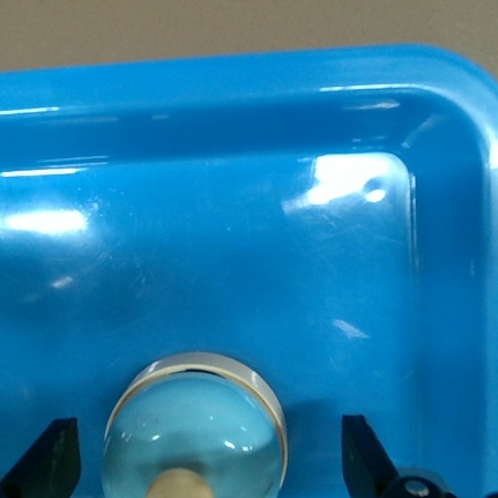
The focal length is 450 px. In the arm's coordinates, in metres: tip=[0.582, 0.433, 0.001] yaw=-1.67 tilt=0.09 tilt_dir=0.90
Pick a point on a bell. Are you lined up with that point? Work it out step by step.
Bell: at (194, 452)
Going straight down, the gripper lands at: (210, 424)
Error right in the picture ~ 0.000 m
Error up in the picture ~ 0.005 m (measured in the arm's xy plane; from this camera angle, the point appears below the landing spot)
Picture right, in the arm's axes = (cos(yaw), sin(yaw)) = (cos(-1.67), sin(-1.67)) = (-0.099, -0.995)
Picture up, in the arm's axes = (-sin(yaw), cos(yaw)) = (0.995, -0.099)
Move = error right * picture right + error up * picture up = 0.000 * (-0.099, -0.995) + 0.005 * (0.995, -0.099) = (0.005, 0.000) m
Target = tip + move = (0.582, 0.433) + (0.005, 0.000) = (0.587, 0.433) m
Distance to move = sqrt(0.005**2 + 0.000**2) = 0.005 m
Lined up (within 0.02 m)? 0.005 < 0.02, so yes
